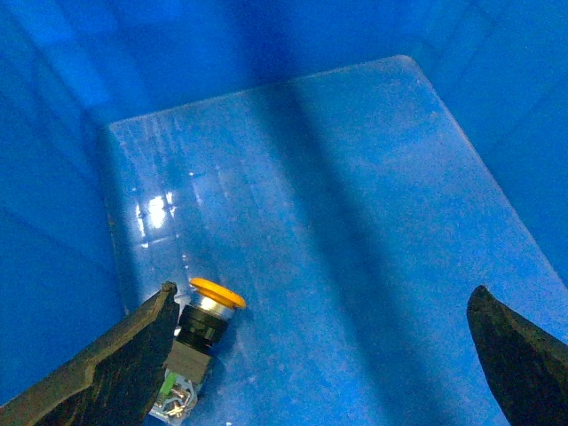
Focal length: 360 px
How far into the scene is pixel (116, 256), counting from the camera, in cm?
=> about 26 cm
Looking at this photo, is pixel (47, 210) or pixel (481, 319) farther from where the picture was taken?
=> pixel (47, 210)
what depth is pixel (201, 396) at
Answer in cm.
=> about 23 cm
Quick one: depth of pixel (74, 251), in cm?
=> about 21 cm
What's the length of the vector from pixel (201, 396) to pixel (74, 251), in cm?
=> about 12 cm
What's the depth of pixel (343, 352) in this frame, in cm?
=> about 24 cm
What is the depth value of pixel (114, 51), in cm?
=> about 25 cm
